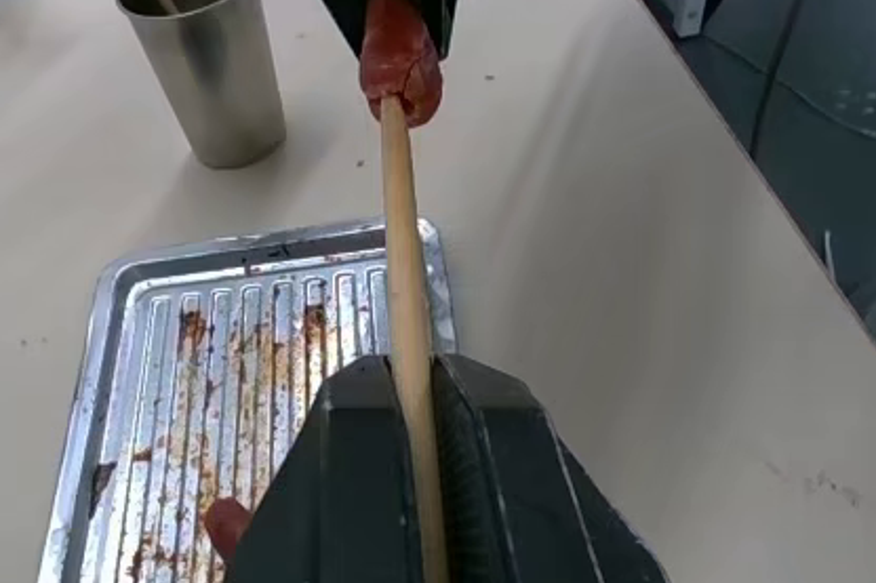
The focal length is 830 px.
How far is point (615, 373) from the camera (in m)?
0.278
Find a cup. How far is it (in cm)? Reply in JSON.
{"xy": [211, 57], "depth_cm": 34.1}
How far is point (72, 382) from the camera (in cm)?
32.0
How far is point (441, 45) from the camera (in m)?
0.172
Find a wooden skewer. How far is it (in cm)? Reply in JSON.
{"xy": [407, 264], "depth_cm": 11.4}
